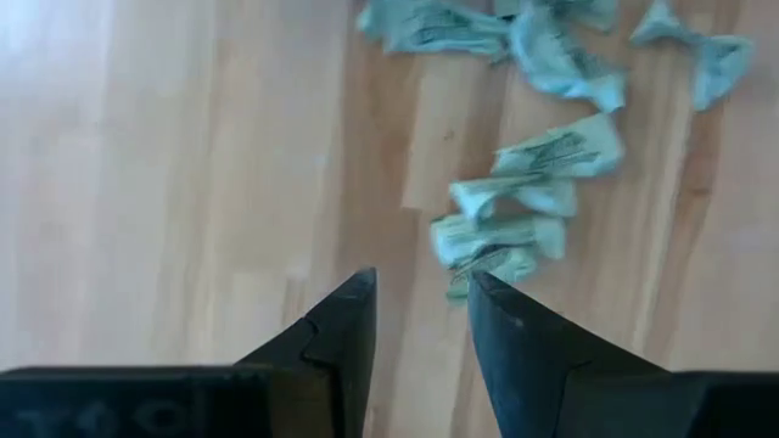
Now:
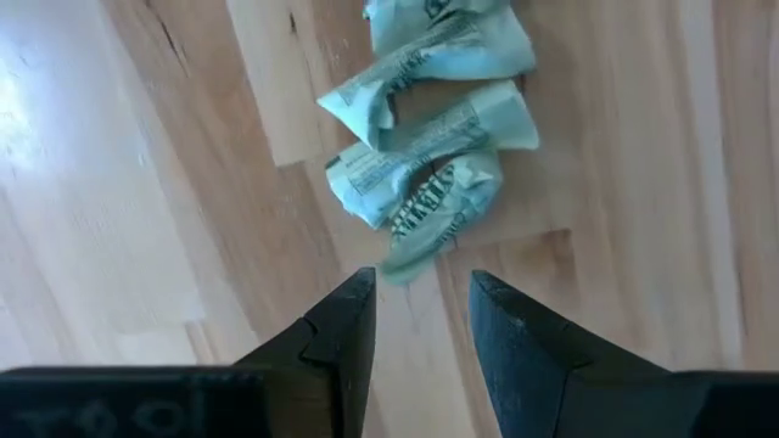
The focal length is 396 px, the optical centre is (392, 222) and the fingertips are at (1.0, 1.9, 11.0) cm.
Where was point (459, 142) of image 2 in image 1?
[519, 240]
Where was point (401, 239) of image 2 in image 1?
[460, 280]
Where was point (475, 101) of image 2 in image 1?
[536, 222]
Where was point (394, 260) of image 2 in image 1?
[452, 292]
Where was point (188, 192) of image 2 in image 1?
[337, 198]
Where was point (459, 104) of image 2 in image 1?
[527, 220]
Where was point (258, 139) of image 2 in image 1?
[399, 186]
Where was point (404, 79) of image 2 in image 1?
[505, 196]
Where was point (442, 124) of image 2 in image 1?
[514, 227]
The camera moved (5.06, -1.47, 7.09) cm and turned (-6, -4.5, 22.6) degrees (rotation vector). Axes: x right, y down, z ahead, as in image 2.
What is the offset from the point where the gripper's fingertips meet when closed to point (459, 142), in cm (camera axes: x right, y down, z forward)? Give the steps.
In image 1: (519, 240)
Lens distortion: small
Without the rotation = (519, 240) rotated by (6, 4.5, -22.6) degrees = (543, 141)
Parallax in x = 543 - 459 = 84 px
Pixels from centre = 543 - 392 = 151 px
Depth = (focal length * move right - pixels from centre * move ahead) / parallax = (396 * 5.06 - 151 * 7.09) / 84 = (2003.76 - 1070.59) / 84 = 933.17 / 84 = 11.1 cm
Right of the camera = (x - centre x) * depth / focal length = (459 - 392) * 11.1 / 396 = 1.9 cm
Down from the camera = (y - centre y) * depth / focal length = (142 - 222) * 11.1 / 396 = -2.2 cm
Offset = (right, down, depth) - fingertips = (1.9, -2.2, 11.1) - (1.0, 1.9, 11.0) = (0.9, -4.1, 0.1) cm
Between the fingers? no
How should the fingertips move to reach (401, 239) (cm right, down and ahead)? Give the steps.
In image 1: (460, 280)
Lens distortion: small
Without the rotation = (460, 280) rotated by (6, 4.5, -22.6) degrees = (501, 203)
Parallax in x = 501 - 401 = 100 px
Pixels from centre = 501 - 392 = 109 px
Depth = (focal length * move right - pixels from centre * move ahead) / parallax = (396 * 5.06 - 109 * 7.09) / 100 = (2003.76 - 772.81) / 100 = 1230.95 / 100 = 12.3 cm
Right of the camera = (x - centre x) * depth / focal length = (401 - 392) * 12.3 / 396 = 0.3 cm
Down from the camera = (y - centre y) * depth / focal length = (239 - 222) * 12.3 / 396 = 0.5 cm
Offset = (right, down, depth) - fingertips = (0.3, 0.5, 12.3) - (1.0, 1.9, 11.0) = (-0.7, -1.4, 1.3) cm
Between the fingers? no
